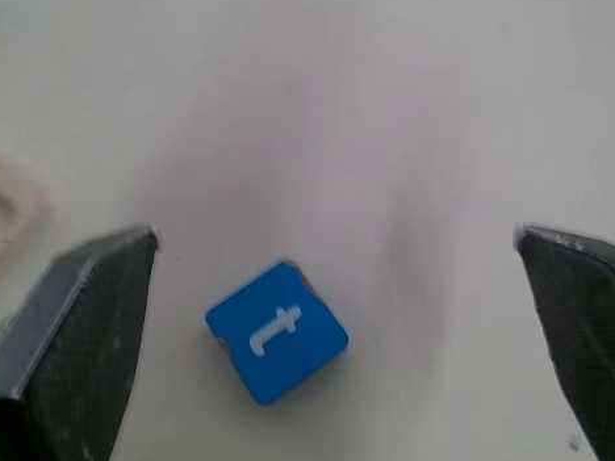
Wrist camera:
1. To grasp the blue block near [280, 332], what opening width is needed? I need it in centimeters. A rough figure will do. Reply in plain English.
About 3cm.
2. Distance of the blue block near [280, 332] from the lens? I need it in centimeters. A rough figure will do. Reply in plain English.
I'd say 14cm.
